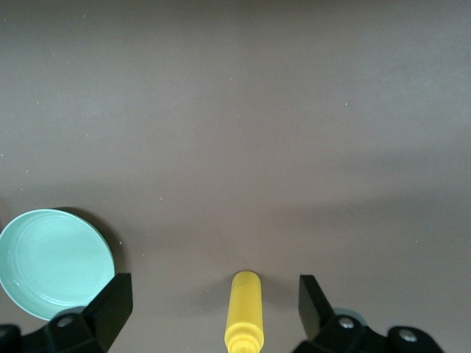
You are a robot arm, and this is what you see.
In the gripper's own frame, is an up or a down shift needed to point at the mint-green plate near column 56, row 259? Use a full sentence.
For pointing at the mint-green plate near column 56, row 259, the required vertical shift in the end effector's frame is down.
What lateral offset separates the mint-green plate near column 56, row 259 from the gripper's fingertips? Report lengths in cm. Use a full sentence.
Seen from the wrist camera, the mint-green plate is offset from the fingertips by 29.5 cm left.
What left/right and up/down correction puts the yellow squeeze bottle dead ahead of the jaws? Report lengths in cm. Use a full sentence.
The end effector points straight at the yellow squeeze bottle after shifting 2.1 cm right and 14.0 cm down.
